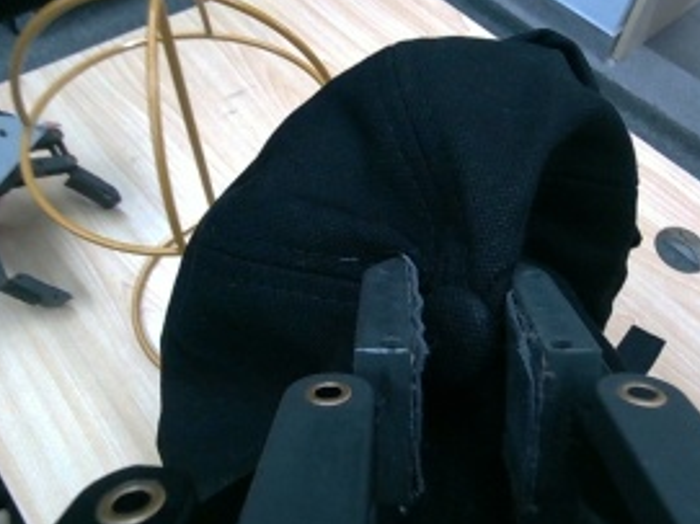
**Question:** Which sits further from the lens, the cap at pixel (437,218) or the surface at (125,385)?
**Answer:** surface at (125,385)

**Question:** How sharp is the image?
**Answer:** It is a bit soft and grainy, with little detail in the dark areas.

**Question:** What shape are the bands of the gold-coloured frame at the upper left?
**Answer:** Curved, like hoops

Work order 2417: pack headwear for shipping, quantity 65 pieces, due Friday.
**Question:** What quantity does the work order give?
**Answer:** The work order gives a quantity of 65 pieces.

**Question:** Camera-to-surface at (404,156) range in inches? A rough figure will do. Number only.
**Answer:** 5

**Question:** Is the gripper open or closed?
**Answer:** Open

